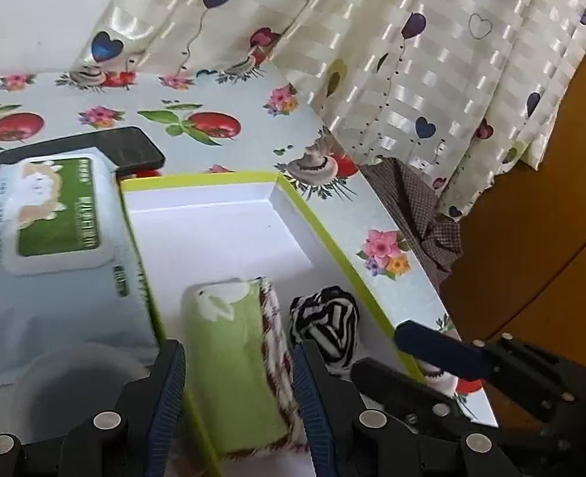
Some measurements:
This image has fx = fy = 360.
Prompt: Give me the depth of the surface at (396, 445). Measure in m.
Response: 0.068 m.

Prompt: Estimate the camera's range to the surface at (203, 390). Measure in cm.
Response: 16.4 cm.

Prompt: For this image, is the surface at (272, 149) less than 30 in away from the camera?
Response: Yes.

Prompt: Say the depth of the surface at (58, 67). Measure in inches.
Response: 14.7 in.

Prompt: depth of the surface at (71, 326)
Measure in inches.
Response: 5.5 in.

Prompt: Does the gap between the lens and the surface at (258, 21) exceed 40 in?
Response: No.

